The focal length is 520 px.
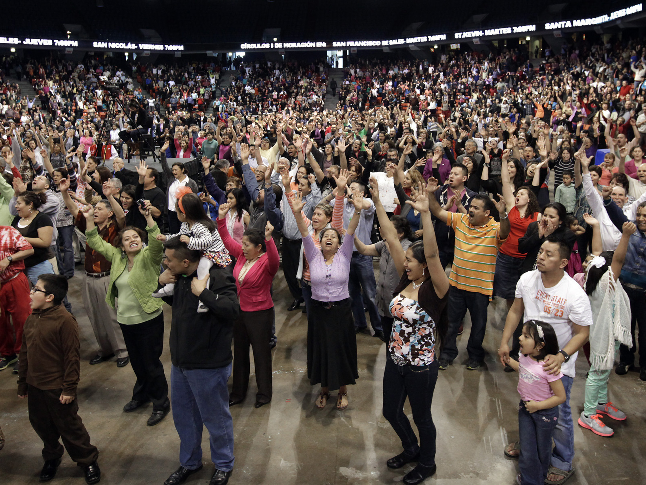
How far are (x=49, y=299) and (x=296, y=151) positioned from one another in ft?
13.1

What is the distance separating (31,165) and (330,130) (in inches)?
263

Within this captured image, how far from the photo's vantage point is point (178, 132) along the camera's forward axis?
12.6 meters

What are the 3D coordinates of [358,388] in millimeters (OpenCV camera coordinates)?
(325, 1337, 4737)

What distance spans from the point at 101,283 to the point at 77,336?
1.59 m

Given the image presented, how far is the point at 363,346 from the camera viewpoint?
5.55 meters

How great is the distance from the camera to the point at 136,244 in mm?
4352

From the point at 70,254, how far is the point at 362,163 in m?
5.14

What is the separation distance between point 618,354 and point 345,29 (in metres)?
33.3

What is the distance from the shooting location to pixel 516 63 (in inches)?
1008

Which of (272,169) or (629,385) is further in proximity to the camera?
(272,169)

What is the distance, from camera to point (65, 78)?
28.1m

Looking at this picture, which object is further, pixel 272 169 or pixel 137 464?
pixel 272 169

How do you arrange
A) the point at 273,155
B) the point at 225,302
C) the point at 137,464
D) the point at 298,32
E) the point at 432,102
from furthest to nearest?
the point at 298,32 > the point at 432,102 > the point at 273,155 > the point at 137,464 > the point at 225,302

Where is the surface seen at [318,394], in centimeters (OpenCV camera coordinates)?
(-4, 138, 470)

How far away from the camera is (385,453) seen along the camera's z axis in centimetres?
383

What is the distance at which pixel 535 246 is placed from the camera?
4708 millimetres

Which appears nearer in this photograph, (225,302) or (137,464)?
(225,302)

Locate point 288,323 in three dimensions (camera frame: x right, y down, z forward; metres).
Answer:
(-0.41, 0.97, 6.24)

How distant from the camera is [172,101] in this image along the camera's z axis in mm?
26845

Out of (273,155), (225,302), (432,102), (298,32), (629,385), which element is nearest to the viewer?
(225,302)

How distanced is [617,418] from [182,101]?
2648 centimetres

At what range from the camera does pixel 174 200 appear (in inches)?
274
